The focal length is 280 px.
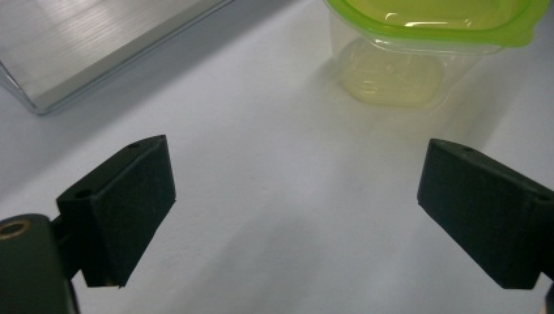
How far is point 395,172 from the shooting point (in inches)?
5.91

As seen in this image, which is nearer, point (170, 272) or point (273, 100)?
point (170, 272)

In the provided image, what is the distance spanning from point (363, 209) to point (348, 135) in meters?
0.046

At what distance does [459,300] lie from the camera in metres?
0.117

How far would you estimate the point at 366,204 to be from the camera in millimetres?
141

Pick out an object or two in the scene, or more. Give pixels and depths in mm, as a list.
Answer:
- tub (418,45): 118 mm

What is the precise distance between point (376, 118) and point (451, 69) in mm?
68

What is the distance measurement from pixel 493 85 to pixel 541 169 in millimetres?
61

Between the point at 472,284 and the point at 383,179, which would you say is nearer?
the point at 472,284

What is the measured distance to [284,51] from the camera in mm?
205

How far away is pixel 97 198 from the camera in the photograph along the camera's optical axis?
6.3cm

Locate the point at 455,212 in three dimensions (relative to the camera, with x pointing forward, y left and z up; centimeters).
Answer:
(7.7, -4.9, -1.5)

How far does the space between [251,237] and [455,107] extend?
14.3 cm

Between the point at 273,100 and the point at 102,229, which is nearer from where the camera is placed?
the point at 102,229

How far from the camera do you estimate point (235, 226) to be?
0.138 metres

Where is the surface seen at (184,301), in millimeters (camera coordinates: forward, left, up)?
(121, 39, -62)

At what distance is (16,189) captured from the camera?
0.513 ft

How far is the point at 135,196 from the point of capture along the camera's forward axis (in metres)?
0.076
